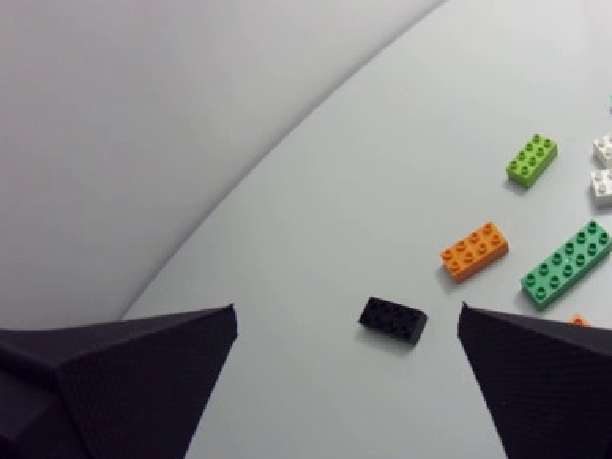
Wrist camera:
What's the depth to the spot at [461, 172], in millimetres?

401

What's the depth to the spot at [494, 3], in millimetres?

575

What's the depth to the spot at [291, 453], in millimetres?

331

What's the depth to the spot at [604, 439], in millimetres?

34

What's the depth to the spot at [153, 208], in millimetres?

678

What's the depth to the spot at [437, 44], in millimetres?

598

